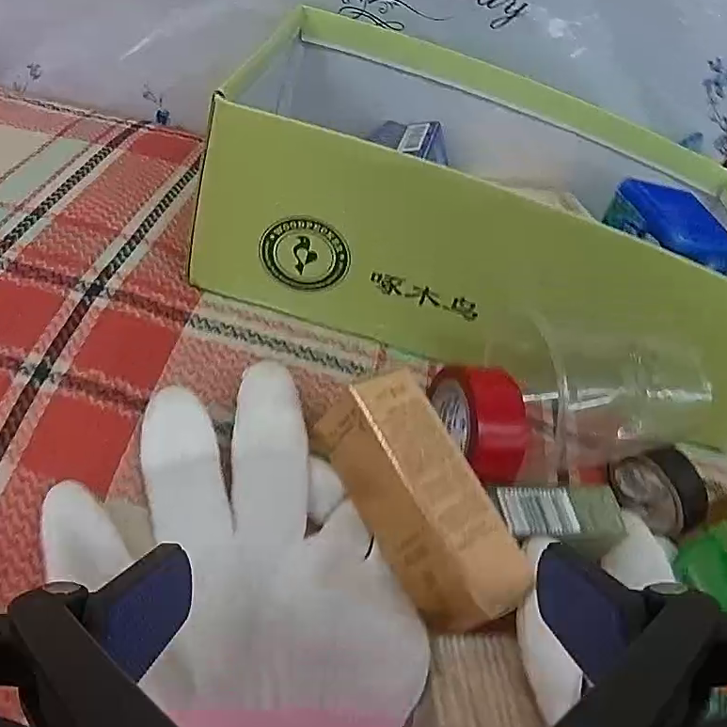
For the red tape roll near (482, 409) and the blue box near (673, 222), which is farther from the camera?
Probably the blue box.

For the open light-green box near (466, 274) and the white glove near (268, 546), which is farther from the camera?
Probably the open light-green box.

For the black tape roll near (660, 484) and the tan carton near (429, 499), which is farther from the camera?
Probably the black tape roll.

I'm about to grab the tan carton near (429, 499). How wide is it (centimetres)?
It measures about 3.6 centimetres.

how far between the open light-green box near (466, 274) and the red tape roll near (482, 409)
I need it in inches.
Just about 2.6 inches.

